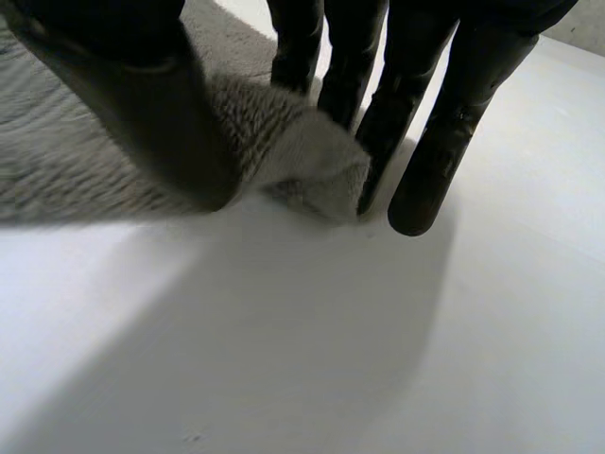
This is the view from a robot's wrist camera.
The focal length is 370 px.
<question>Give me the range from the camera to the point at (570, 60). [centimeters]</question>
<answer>46.0</answer>
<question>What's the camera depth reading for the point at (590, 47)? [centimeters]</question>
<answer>52.8</answer>
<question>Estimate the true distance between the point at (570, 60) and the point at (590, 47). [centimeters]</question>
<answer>11.4</answer>
